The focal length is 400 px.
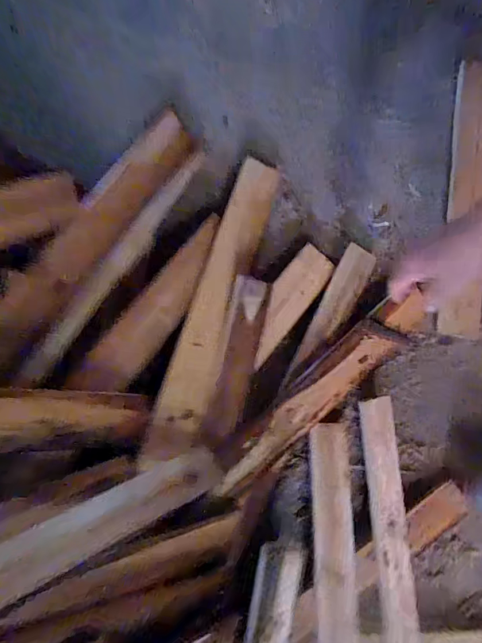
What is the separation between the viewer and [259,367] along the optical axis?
0.56 m

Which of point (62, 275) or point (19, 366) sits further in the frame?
point (62, 275)

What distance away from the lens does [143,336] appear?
20.43 inches

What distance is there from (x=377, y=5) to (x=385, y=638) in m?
0.94

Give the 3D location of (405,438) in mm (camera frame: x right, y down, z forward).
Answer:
(249, 177, 599)

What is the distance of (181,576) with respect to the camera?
463 millimetres

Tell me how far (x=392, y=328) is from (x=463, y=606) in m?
0.40

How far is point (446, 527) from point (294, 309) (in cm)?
37.5

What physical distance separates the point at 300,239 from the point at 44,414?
438mm

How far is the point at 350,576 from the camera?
512 millimetres

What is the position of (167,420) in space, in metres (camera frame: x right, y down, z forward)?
(-0.092, 0.125, 0.500)

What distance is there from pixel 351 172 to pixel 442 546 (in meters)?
0.60

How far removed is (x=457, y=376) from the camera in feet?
2.01

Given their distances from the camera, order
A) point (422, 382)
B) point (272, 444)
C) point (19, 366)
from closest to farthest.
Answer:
1. point (19, 366)
2. point (272, 444)
3. point (422, 382)

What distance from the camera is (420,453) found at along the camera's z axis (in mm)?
590

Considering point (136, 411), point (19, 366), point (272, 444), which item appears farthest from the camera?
point (272, 444)

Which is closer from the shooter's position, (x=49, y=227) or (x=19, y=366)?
(x=19, y=366)

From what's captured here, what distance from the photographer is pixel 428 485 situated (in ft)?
1.87

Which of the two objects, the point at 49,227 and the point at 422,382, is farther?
the point at 422,382

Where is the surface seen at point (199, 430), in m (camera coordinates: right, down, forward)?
(-0.054, 0.141, 0.511)

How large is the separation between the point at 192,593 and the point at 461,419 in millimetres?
445

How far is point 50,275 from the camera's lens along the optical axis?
0.50 metres

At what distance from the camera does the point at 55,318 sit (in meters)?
0.48
